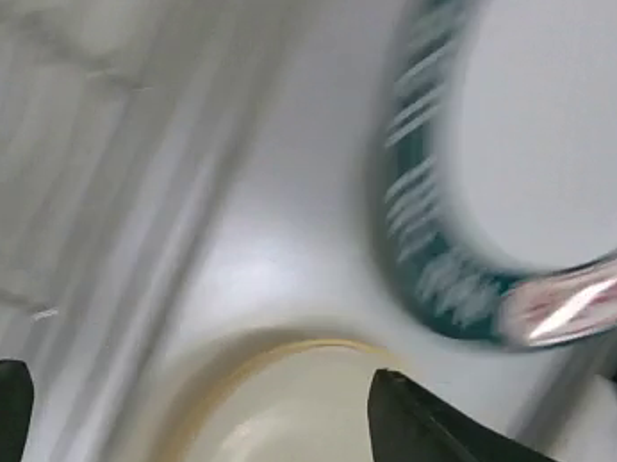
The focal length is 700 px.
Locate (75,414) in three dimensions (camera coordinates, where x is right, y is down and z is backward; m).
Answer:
(-0.111, 0.088, -0.319)

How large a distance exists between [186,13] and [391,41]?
0.430 feet

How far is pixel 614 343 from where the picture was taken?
22.24 inches

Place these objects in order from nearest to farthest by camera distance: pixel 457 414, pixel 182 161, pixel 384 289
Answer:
pixel 457 414 < pixel 182 161 < pixel 384 289

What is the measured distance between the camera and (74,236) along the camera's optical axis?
0.318 m

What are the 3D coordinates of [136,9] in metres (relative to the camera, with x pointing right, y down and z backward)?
(-0.082, -0.104, -0.334)

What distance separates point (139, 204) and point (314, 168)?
0.347 feet

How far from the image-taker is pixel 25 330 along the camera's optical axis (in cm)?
30.5

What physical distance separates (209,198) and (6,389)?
0.235 meters

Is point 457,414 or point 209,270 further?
point 209,270

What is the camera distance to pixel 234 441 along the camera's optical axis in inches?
13.79

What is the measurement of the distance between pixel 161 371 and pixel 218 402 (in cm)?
3.4

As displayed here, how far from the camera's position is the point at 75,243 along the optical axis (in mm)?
319

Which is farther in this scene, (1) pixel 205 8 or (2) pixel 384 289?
(2) pixel 384 289

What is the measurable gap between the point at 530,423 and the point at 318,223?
23.9cm

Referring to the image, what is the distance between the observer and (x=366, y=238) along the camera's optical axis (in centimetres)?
42.0

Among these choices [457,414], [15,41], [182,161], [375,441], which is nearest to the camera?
[457,414]

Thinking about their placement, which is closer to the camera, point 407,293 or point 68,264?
point 68,264

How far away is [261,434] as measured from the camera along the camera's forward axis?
362mm

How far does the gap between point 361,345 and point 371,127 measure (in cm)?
12.7

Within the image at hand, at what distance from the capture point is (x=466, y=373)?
1.550ft

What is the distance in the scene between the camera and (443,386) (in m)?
0.461

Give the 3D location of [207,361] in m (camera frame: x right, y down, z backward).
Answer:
(-0.053, 0.068, -0.361)
